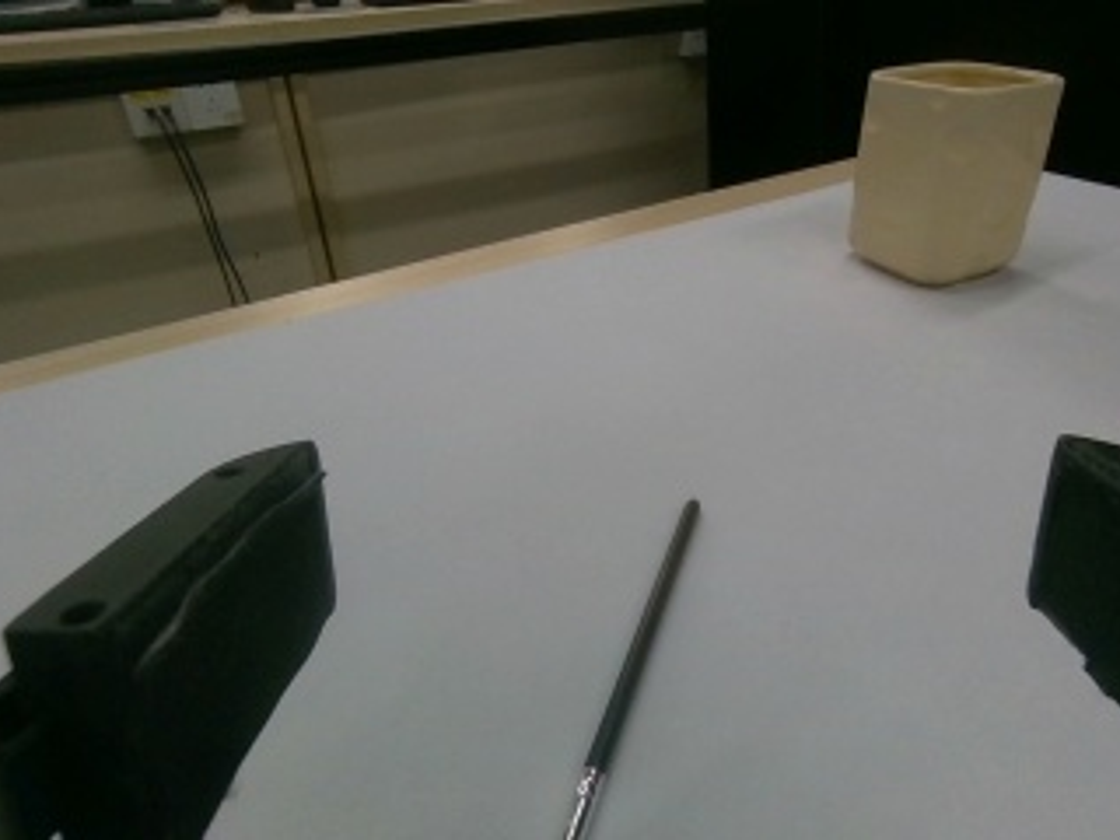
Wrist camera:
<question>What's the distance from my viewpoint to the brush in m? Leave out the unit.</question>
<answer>0.226</answer>
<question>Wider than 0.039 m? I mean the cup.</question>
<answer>yes</answer>
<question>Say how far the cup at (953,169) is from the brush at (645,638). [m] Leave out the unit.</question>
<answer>0.314</answer>
